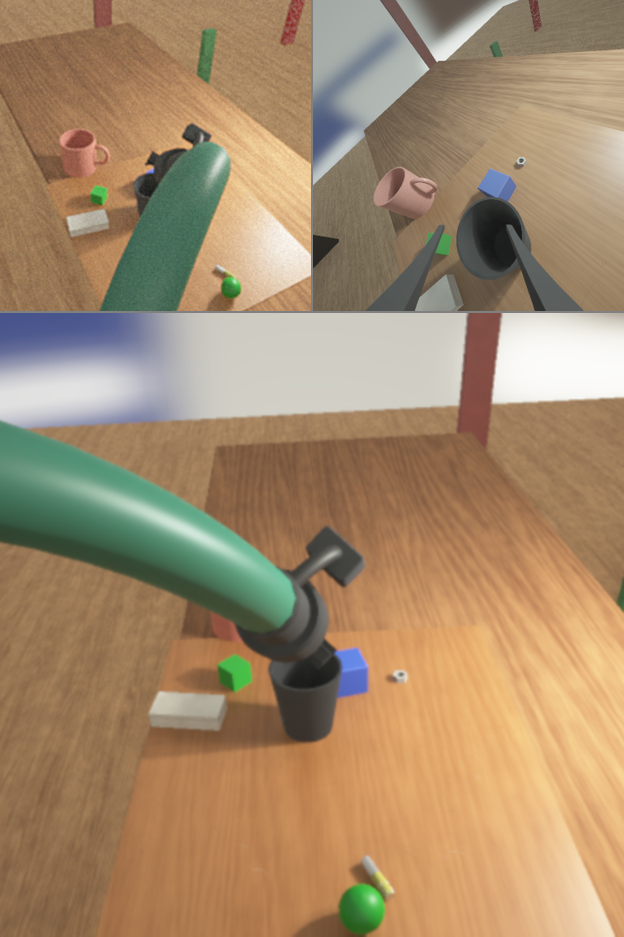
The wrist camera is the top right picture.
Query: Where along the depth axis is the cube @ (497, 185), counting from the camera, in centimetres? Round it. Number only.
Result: 26
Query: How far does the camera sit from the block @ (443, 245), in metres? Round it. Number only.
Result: 0.27
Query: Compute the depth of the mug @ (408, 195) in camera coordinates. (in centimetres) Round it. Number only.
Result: 32
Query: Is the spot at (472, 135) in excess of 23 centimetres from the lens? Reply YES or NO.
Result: YES.
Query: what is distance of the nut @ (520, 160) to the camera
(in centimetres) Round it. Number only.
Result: 30
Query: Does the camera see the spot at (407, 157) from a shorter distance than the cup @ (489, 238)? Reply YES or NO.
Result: NO.
